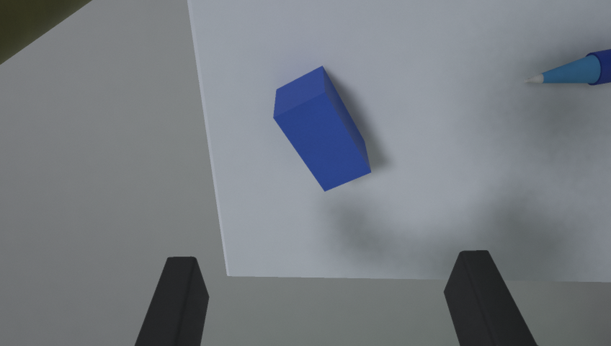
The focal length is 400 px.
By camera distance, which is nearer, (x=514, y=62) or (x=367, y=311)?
(x=514, y=62)

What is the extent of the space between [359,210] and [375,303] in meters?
1.61

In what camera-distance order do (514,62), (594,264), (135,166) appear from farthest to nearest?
(135,166)
(594,264)
(514,62)

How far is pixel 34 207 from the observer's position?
1.34m

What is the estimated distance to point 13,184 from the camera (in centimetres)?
128.3

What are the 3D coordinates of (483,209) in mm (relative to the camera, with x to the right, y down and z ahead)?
(95, 19, 213)

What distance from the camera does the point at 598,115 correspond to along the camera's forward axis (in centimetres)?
17.7

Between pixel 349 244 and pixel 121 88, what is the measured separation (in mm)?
1026

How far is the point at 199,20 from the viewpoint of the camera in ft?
0.49

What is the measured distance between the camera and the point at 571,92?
0.558ft

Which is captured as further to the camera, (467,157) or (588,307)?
(588,307)

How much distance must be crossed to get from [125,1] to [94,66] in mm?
202

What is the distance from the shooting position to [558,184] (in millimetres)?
202

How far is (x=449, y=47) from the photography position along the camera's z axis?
0.517 feet

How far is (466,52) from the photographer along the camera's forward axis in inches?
6.26

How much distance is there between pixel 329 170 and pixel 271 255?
0.09m

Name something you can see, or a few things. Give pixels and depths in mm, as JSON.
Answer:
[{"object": "block", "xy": [321, 129], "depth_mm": 154}]

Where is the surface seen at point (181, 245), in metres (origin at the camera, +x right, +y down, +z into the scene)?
(-0.456, 0.266, 1.469)
